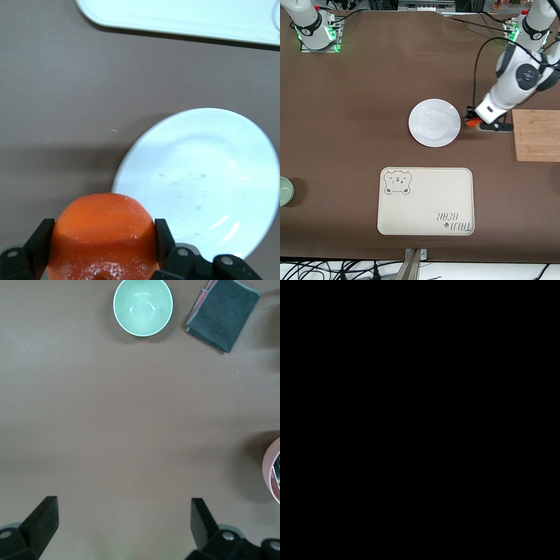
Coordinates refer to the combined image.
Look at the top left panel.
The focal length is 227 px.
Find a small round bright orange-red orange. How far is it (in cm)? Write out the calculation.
Location: (103, 233)
Edge pixels: (51, 236), (155, 236)
Apparent span = 155 - 51 = 104 px
Real span ≈ 6.3 cm
Distance = focal length * real span / apparent span = 227 * 6.3 / 104 = 13.8 cm
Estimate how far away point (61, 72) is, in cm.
24.4
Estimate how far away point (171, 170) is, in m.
0.29
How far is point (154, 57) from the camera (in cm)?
26.2
